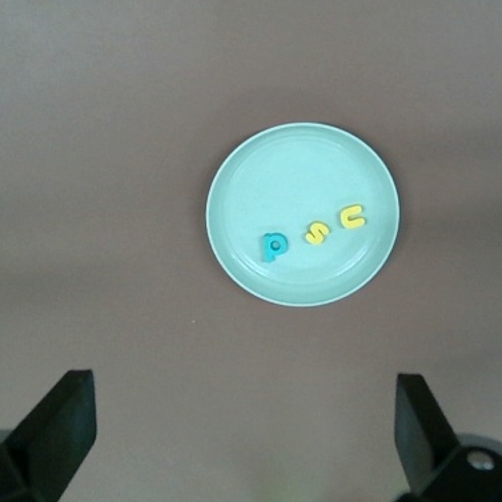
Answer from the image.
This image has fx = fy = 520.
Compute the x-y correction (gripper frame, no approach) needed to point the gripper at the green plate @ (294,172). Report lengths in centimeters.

Right 2.6 centimeters, then up 4.2 centimeters.

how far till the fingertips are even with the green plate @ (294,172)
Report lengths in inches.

15.0 inches.

